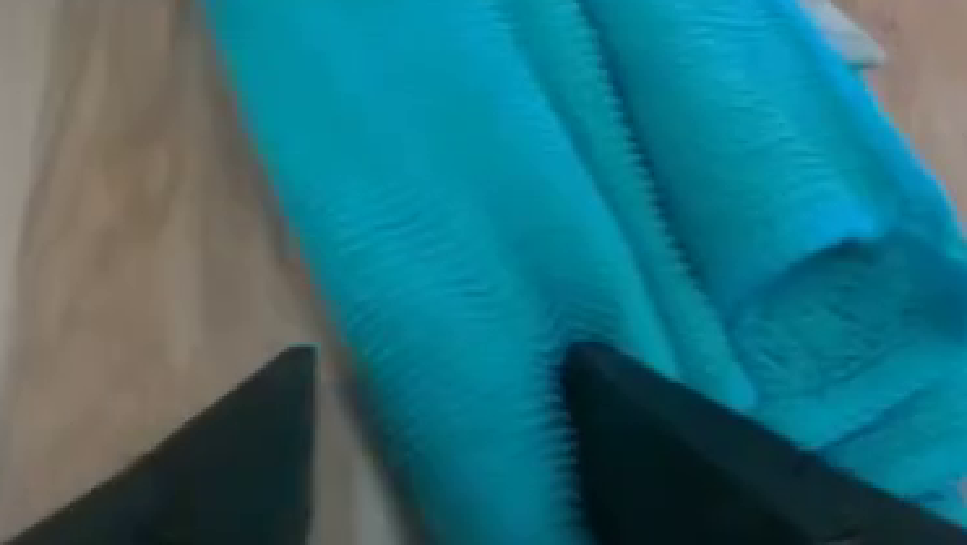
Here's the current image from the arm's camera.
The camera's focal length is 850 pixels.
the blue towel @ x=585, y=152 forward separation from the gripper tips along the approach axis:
1.3 in
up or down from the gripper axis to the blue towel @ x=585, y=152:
up
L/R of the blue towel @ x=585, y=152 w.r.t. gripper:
right
